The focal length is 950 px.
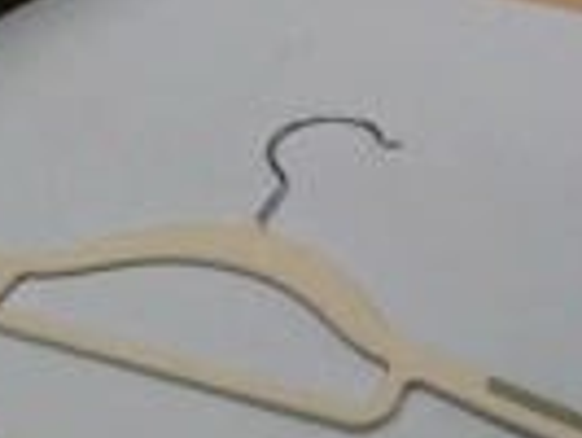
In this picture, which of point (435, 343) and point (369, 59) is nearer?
point (435, 343)

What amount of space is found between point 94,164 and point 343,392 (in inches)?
6.58

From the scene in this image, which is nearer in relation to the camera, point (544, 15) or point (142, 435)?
point (142, 435)

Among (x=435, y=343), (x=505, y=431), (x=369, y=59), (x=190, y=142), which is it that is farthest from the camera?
(x=369, y=59)

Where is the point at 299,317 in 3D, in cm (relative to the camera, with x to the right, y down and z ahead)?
(0.3, 3.2, 31.2)

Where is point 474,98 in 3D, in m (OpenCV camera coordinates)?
(0.078, -0.051, 0.403)

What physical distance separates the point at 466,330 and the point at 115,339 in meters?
0.11

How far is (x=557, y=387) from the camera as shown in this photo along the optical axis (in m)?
0.28

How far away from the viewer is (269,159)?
0.39 meters

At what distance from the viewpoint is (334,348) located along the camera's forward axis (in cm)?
30.0

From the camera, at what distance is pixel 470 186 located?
0.36 metres

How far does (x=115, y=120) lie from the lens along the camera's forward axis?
0.42m

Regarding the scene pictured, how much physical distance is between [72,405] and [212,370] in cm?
4.4

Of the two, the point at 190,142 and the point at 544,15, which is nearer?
the point at 190,142

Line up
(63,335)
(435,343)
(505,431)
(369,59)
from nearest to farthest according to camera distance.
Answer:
(505,431) → (435,343) → (63,335) → (369,59)

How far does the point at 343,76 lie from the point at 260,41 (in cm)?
5.8

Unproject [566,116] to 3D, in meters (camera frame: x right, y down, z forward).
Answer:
(0.112, -0.042, 0.385)

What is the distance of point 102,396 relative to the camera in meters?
0.29

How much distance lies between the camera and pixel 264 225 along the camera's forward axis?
0.35 metres

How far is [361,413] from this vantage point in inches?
10.87

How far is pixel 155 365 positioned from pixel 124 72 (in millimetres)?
197

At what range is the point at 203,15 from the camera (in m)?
0.49

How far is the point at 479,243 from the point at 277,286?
7.2 cm
